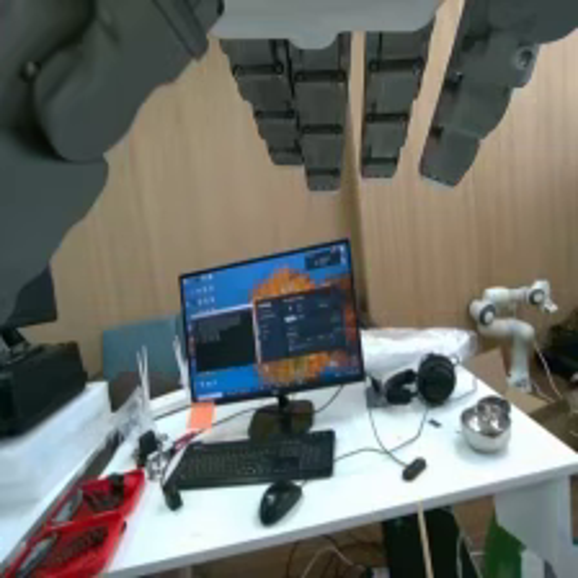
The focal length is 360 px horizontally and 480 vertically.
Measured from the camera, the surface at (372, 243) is 8.3ft away.
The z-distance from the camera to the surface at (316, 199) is 8.9ft.
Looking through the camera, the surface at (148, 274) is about 8.9ft away.
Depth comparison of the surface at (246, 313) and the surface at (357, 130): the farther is the surface at (357, 130).
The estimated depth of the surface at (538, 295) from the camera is 8.0ft.
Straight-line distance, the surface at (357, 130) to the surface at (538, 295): 5.0ft.
